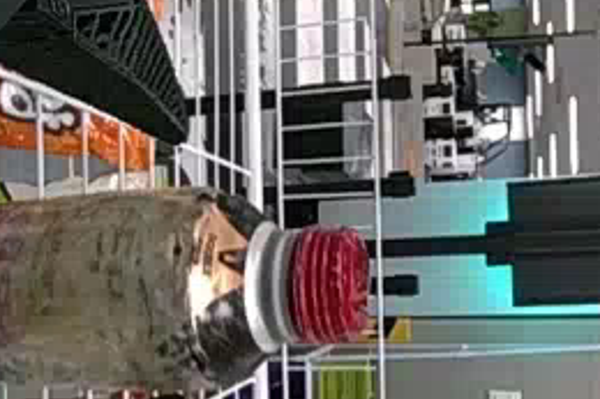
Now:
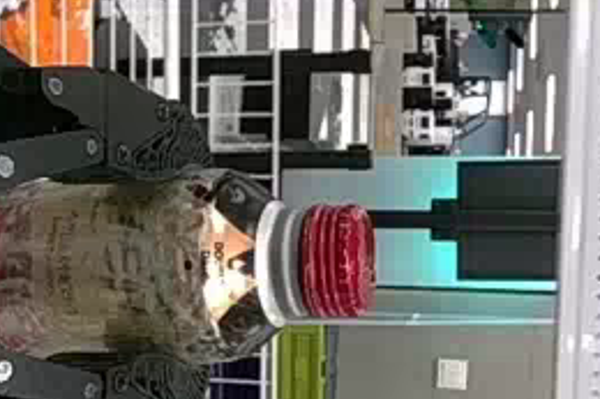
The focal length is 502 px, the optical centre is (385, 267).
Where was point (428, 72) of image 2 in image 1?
[447, 102]
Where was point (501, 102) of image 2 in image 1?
[522, 127]
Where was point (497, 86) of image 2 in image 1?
[516, 112]
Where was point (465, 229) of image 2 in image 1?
[520, 253]
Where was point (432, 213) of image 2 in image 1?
[486, 237]
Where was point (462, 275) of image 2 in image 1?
[519, 301]
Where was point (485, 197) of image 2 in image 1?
[539, 218]
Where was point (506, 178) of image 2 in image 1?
[561, 196]
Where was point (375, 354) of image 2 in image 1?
[422, 388]
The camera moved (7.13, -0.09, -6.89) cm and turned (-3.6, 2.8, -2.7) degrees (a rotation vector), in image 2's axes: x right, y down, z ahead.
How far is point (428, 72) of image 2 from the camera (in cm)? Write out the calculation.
In image 1: (447, 102)
Lens distortion: small
Without the rotation = (447, 102) rotated by (3.6, -2.8, 2.7) degrees = (432, 70)
Parallax in x = 432 - 428 = 4 px, too small to triangulate
Depth ≈ 829.6 cm
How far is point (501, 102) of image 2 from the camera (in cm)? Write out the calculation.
In image 1: (522, 127)
Lens distortion: small
Without the rotation = (522, 127) rotated by (3.6, -2.8, 2.7) degrees = (506, 100)
Parallax in x = 506 - 501 = 5 px, too small to triangulate
Depth ≈ 827.0 cm
